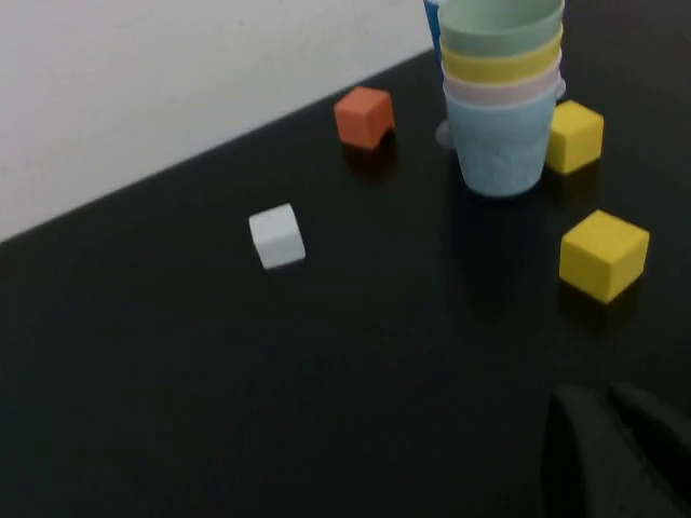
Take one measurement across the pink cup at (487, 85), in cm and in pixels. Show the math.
True span ≈ 7.3 cm
Endpoints: (448, 92), (559, 73)
Span in the image = √((559 − 448)² + (92 − 73)²) = 113 px
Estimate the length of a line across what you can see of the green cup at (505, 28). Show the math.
True span ≈ 7.2 cm
Endpoints: (441, 28), (559, 28)
Span in the image = 559 − 441 = 118 px
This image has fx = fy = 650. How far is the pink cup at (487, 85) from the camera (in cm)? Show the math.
Distance from the camera = focal length × true span / span in the image = 650 × 7.3 / 113 = 42.0 cm
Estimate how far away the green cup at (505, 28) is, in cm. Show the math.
Distance from the camera = focal length × true span / span in the image = 650 × 7.2 / 118 = 39.7 cm
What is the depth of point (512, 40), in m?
0.40
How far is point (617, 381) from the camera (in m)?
0.36
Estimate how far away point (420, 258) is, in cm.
47.4
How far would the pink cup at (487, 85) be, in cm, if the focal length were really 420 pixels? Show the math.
Distance from the camera = focal length × true span / span in the image = 420 × 7.3 / 113 = 27.1 cm
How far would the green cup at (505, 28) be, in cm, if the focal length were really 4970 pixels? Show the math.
Distance from the camera = focal length × true span / span in the image = 4970 × 7.2 / 118 = 303.3 cm
